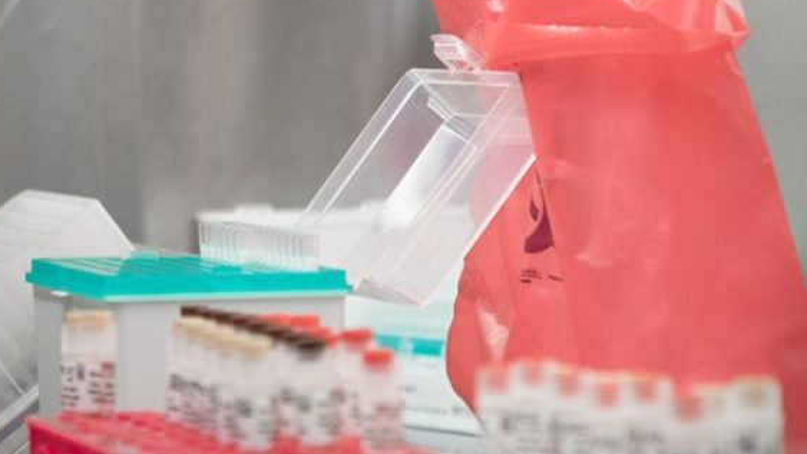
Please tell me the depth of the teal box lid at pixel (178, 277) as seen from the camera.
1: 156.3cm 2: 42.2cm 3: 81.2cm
3: 81.2cm
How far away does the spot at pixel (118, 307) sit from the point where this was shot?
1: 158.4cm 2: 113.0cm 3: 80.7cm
3: 80.7cm
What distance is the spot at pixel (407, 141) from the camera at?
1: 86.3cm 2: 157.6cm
1: 86.3cm
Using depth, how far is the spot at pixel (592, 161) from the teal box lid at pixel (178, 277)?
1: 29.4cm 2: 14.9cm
2: 14.9cm
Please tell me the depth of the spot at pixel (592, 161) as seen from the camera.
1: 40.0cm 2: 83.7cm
2: 83.7cm
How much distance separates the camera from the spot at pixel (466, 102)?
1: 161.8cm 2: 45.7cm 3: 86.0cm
3: 86.0cm
